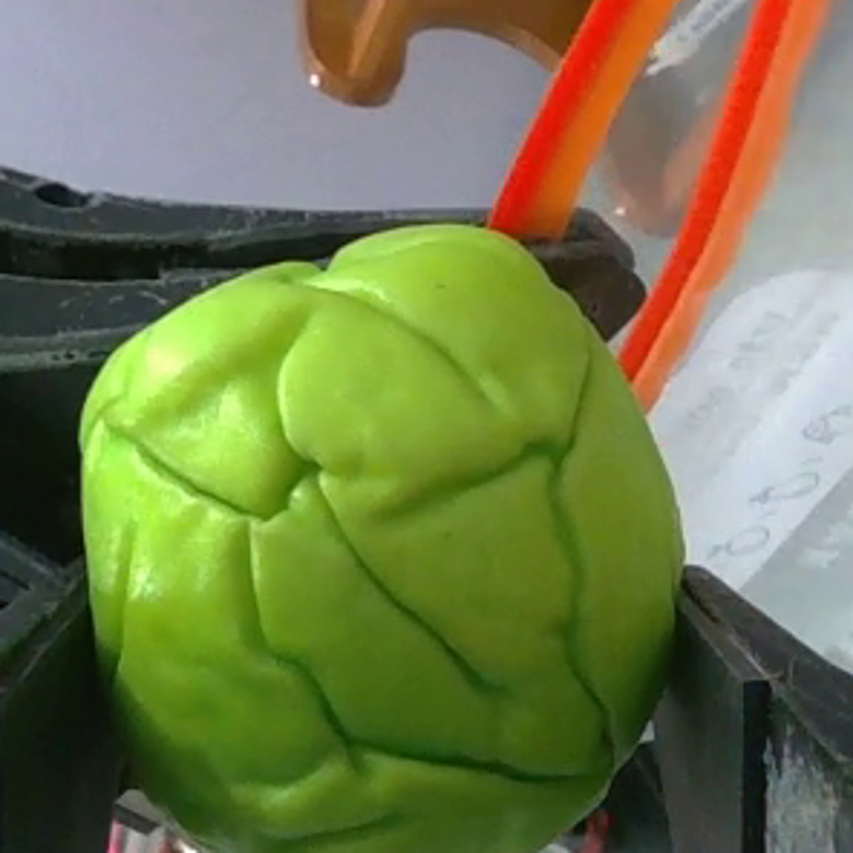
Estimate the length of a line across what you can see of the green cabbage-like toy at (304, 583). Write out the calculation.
True size ≈ 5.8 cm
Endpoints: (100, 637), (669, 489)
Size in pixels = √((669 − 100)² + (637 − 489)²) = 588 px
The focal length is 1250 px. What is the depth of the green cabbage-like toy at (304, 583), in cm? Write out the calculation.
Depth = focal length × true size / size in pixels = 1250 × 5.8 / 588 = 12.3 cm
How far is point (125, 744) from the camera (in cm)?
12.4
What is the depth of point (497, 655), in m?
0.12
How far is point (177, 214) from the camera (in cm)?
18.0
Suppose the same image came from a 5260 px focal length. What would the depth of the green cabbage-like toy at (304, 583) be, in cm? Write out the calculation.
Depth = focal length × true size / size in pixels = 5260 × 5.8 / 588 = 51.9 cm
